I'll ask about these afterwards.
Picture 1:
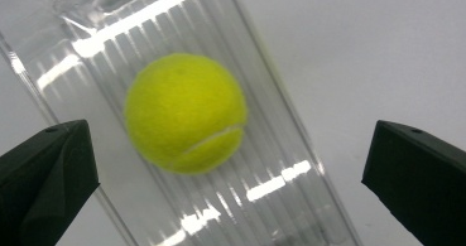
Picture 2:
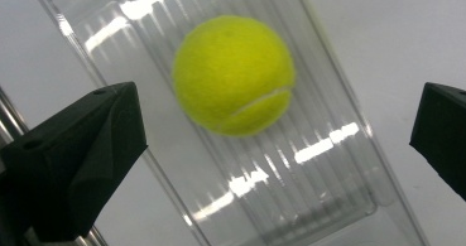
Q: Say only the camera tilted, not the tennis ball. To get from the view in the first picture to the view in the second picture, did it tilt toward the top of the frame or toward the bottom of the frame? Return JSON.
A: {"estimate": "toward the bottom of the frame"}
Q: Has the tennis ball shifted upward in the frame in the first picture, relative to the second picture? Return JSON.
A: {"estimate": "no"}
